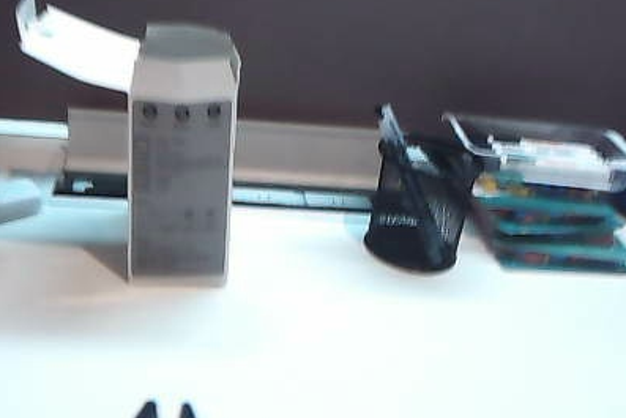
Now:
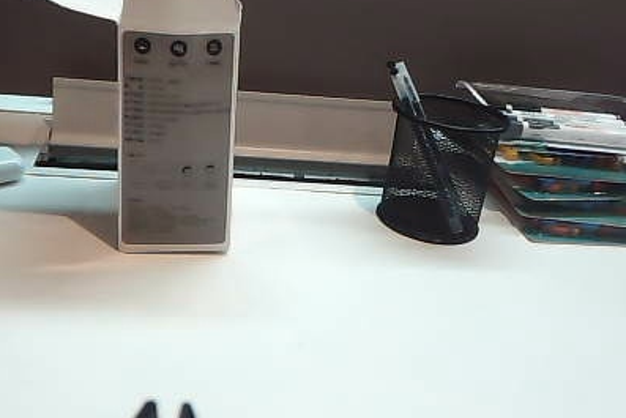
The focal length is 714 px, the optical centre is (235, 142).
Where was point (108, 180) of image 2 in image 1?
[118, 211]
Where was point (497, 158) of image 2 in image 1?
[476, 192]
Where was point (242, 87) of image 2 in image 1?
[243, 118]
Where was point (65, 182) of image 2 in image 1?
[80, 213]
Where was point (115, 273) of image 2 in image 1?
[126, 305]
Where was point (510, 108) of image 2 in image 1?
[491, 140]
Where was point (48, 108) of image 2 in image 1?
[63, 133]
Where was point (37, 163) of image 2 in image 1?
[54, 192]
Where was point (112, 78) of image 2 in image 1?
[123, 107]
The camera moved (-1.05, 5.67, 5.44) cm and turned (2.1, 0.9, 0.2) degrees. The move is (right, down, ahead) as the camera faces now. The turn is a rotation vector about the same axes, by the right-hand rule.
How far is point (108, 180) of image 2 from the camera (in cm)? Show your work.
Same point in image 1: (118, 211)
Lens distortion: small
Corrected for the turn = (118, 211) rotated by (-2.1, -0.9, -0.2) degrees = (106, 238)
Disparity in y = 238 - 180 = 58 px
Pixels from centre = 238 - 142 = 96 px
Depth = (focal length · move down - pixels from centre · move ahead) / disparity = (714 · 5.67 - 96 · 5.44) / 58 = (4048.38 - 522.24) / 58 = 3526.14 / 58 = 60.8 cm
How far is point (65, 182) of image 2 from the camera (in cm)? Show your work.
Same point in image 1: (80, 213)
Lens distortion: small
Corrected for the turn = (80, 213) rotated by (-2.1, -0.9, -0.2) degrees = (68, 240)
Disparity in y = 240 - 182 = 58 px
Pixels from centre = 240 - 142 = 98 px
Depth = (focal length · move down - pixels from centre · move ahead) / disparity = (714 · 5.67 - 98 · 5.44) / 58 = (4048.38 - 533.12) / 58 = 3515.26 / 58 = 60.6 cm
